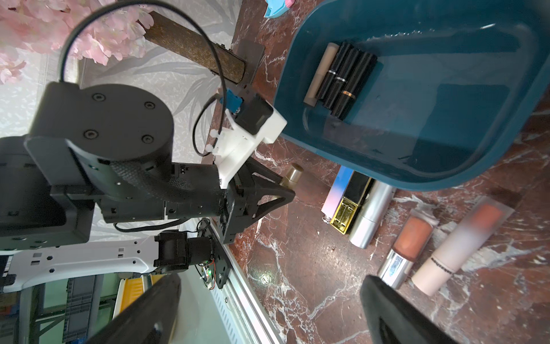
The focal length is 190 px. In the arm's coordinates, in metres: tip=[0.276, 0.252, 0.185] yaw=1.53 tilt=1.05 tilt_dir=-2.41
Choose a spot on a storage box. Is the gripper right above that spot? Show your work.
Storage box: at (446, 167)
Spot straight below the gripper: (392, 250)
Error right in the picture ≈ 0.049 m
Error up in the picture ≈ 0.074 m
Picture right, in the arm's axes = (cos(yaw), sin(yaw)) = (cos(1.53), sin(1.53)) = (0.041, 0.999)
Picture up, in the arm's axes = (-sin(yaw), cos(yaw)) = (-0.999, 0.041)
Move = error right × picture right + error up × picture up = 0.049 × (0.041, 0.999) + 0.074 × (-0.999, 0.041) = (-0.072, 0.052) m
Goal = tip + move = (0.276, 0.252) + (-0.072, 0.052) = (0.204, 0.304) m
Length of the move = √((-0.072)² + 0.052²) = 0.089 m
Lined up (within 0.02 m)? 0.089 ≥ 0.02, so no
